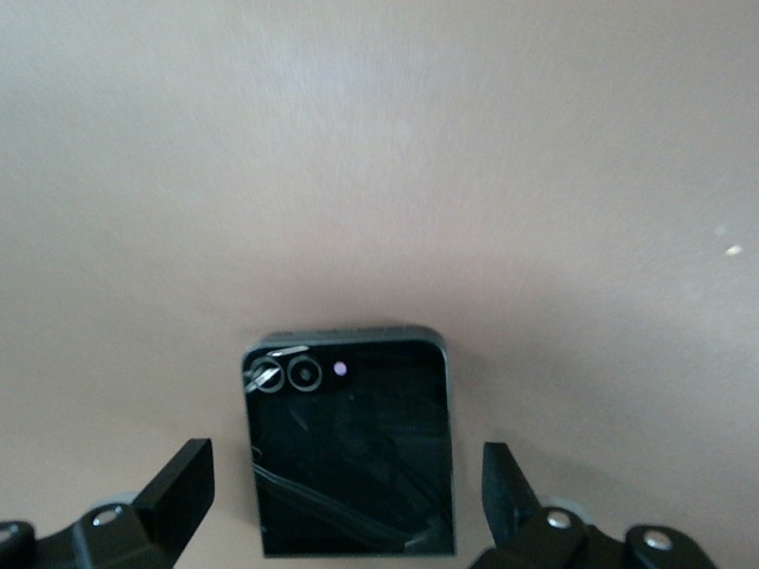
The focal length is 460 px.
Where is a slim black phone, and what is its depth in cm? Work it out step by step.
Position in the image: (349, 417)
Endpoints: (251, 449), (449, 439)
Size in the image = sqrt((449 - 251)^2 + (449 - 439)^2) = 198 px
Physical size ≈ 7.0 cm
Distance from the camera = focal length * physical size / size in the image = 460 * 7.0 / 198 = 16.3 cm
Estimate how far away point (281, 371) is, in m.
0.158
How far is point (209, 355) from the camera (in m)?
0.176
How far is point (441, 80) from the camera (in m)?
0.155
